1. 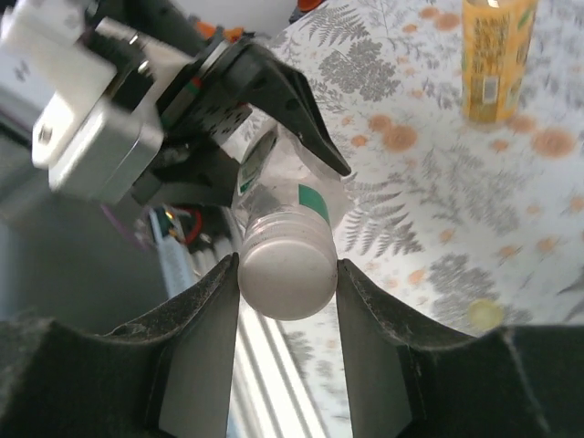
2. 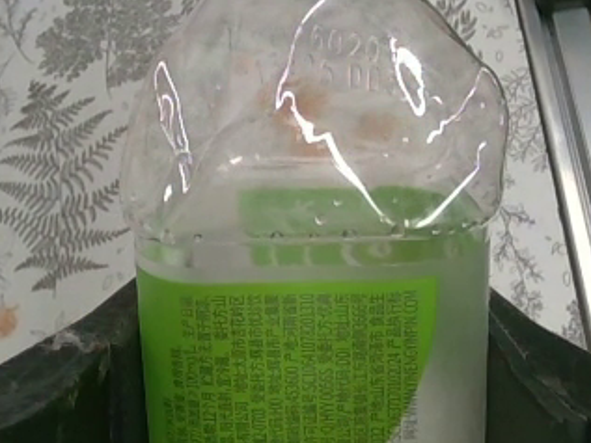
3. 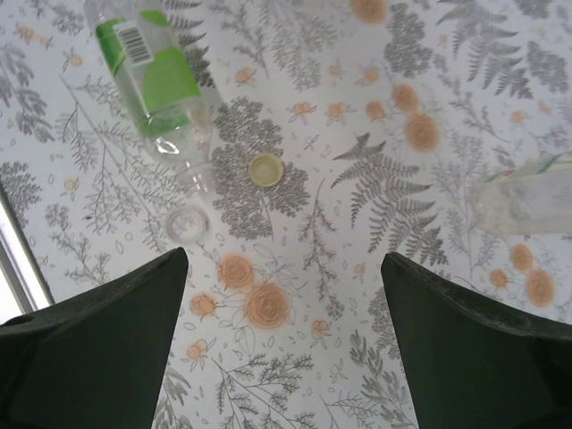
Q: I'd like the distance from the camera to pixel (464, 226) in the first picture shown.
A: 40.2 centimetres.
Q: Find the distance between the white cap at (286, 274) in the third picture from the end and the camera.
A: 13.5 centimetres.
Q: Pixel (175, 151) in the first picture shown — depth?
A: 21.4 centimetres.
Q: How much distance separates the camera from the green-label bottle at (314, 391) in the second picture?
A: 9.5 centimetres.
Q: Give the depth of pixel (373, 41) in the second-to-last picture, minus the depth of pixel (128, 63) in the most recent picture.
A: -15.3 centimetres.
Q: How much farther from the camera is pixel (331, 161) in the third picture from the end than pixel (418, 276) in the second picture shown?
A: 14.4 centimetres.
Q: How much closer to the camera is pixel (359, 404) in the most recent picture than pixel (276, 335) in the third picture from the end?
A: 10.9 centimetres.
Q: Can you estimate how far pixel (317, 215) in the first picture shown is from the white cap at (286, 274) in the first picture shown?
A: 3.4 centimetres.
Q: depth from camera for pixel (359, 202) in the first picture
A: 46.6 centimetres.
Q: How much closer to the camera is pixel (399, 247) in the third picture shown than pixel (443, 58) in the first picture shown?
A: 17.0 centimetres.
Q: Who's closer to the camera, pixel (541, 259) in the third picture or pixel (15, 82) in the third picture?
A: Pixel (15, 82) in the third picture.
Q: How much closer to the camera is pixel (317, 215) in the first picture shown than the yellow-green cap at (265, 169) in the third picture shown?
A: 16.7 centimetres.
